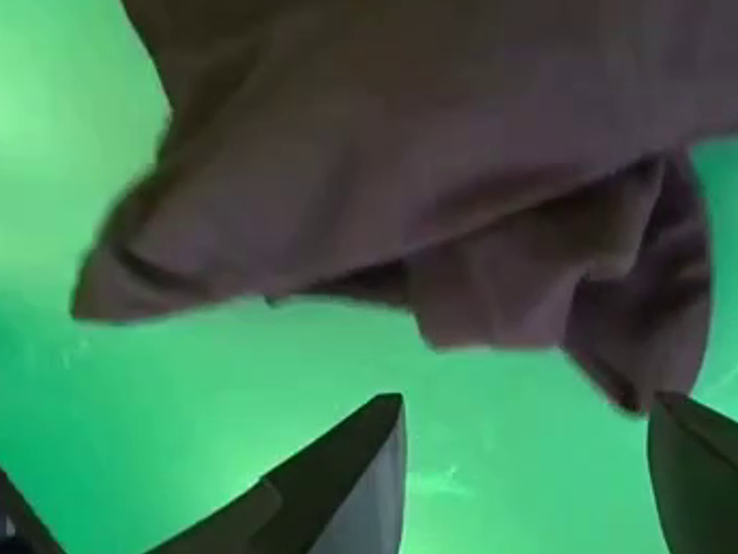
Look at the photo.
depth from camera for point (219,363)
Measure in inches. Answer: The camera is 11.5 in from point (219,363).
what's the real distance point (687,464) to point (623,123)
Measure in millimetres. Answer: Estimated: 113 mm.
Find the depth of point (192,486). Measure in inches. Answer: Close to 12.0 in.
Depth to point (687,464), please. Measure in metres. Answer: The camera is 0.089 m from point (687,464).
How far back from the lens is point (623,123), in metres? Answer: Around 0.178 m.
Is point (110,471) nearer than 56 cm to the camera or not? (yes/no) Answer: Yes
